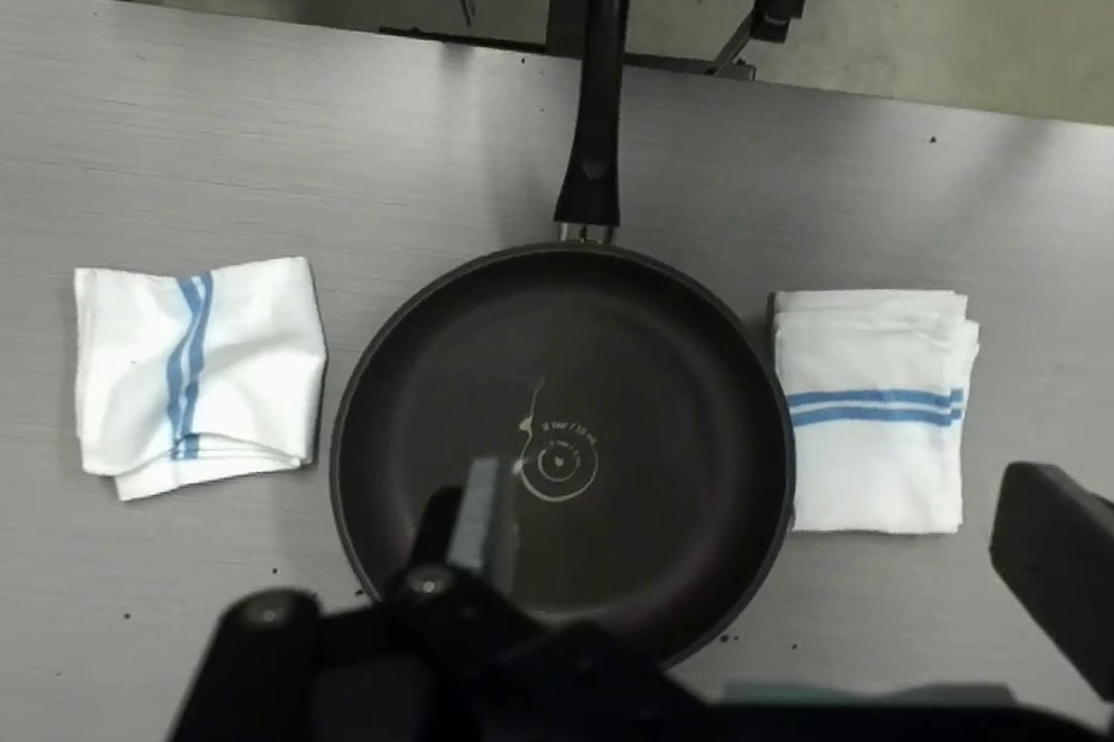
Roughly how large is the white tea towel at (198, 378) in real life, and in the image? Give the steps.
True size ≈ 16.8 cm
Endpoints: (77, 385), (322, 372)
Apparent size = sqrt((322 - 77)^2 + (385 - 372)^2) = 245 px
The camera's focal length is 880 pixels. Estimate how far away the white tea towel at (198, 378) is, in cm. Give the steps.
Depth = focal length * true size / apparent size = 880 * 16.8 / 245 = 60.3 cm
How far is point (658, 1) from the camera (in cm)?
133.4
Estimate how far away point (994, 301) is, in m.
0.64
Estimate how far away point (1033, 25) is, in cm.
133.0
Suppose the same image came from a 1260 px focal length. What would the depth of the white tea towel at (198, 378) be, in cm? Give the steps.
Depth = focal length * true size / apparent size = 1260 * 16.8 / 245 = 86.4 cm
